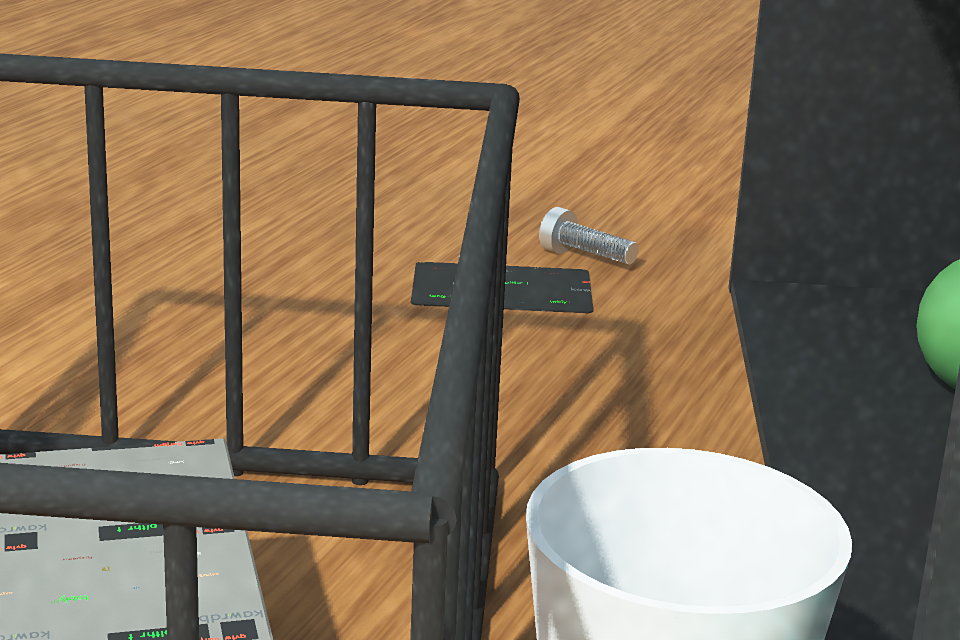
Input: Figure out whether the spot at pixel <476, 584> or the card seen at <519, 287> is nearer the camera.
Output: the spot at pixel <476, 584>
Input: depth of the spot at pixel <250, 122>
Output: 1048 millimeters
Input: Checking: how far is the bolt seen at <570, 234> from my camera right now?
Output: 853 millimeters
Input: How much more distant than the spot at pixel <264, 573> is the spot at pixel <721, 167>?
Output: 432 millimeters
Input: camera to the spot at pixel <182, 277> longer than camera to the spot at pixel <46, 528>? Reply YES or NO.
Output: YES
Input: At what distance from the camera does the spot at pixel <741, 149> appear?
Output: 1042 millimeters
